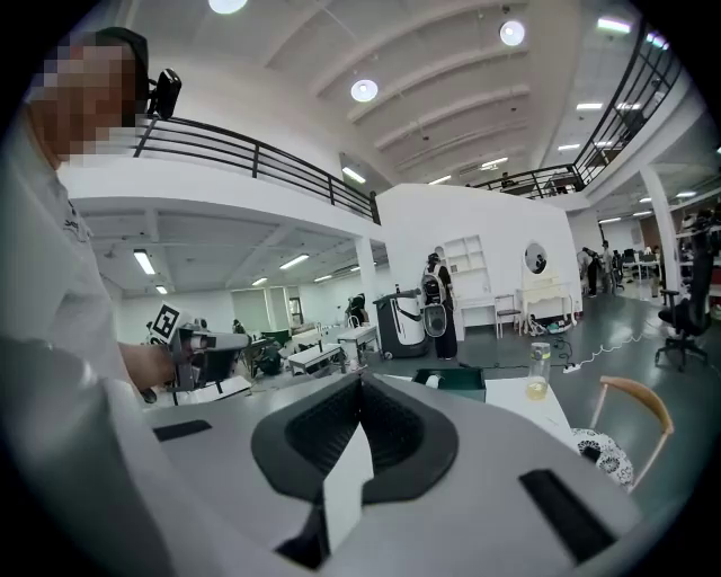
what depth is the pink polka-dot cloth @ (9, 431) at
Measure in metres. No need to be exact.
No pink polka-dot cloth in this image.
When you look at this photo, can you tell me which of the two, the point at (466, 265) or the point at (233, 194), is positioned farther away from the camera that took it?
The point at (466, 265).
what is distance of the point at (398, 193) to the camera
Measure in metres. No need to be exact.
Roughly 3.6 metres.
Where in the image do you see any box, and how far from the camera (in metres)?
(453, 382), 0.5 metres
